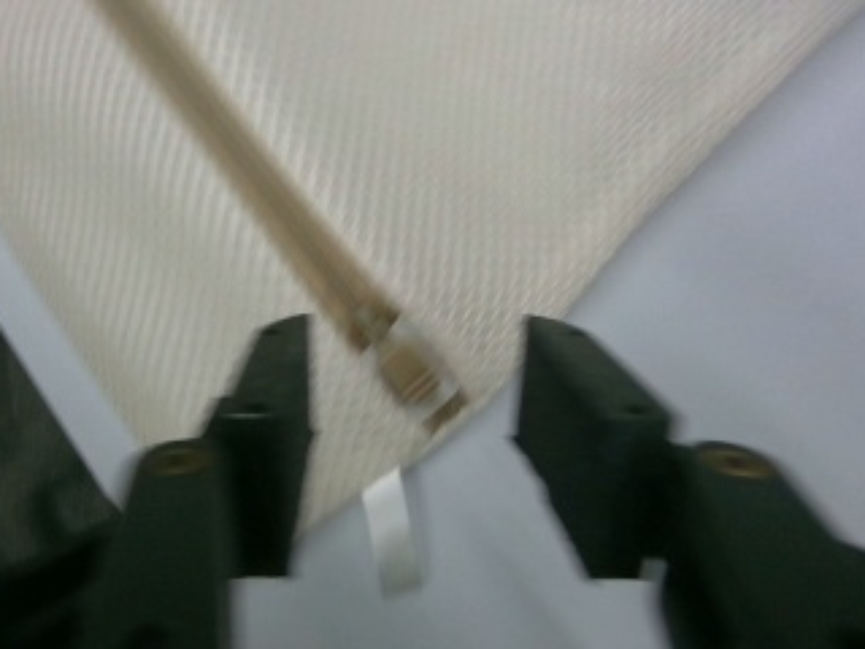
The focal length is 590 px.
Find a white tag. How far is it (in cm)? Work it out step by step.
Location: (390, 531)
Endpoints: (382, 480), (403, 592)
Size in the image = sqrt((403 - 382)^2 + (592 - 480)^2) = 114 px
Actual size ≈ 2.8 cm
Distance = focal length * actual size / size in the image = 590 * 2.8 / 114 = 14.5 cm
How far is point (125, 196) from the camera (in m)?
0.168
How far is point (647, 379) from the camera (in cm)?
15.9
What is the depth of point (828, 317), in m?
0.158
